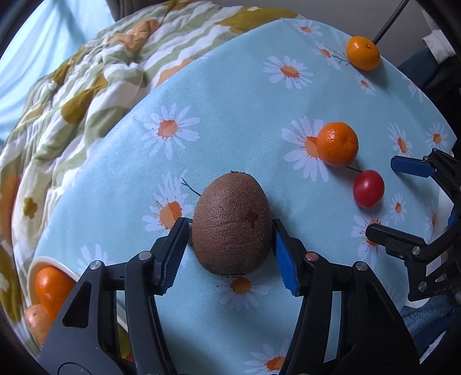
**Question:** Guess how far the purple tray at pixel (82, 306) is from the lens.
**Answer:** Purple tray not visible

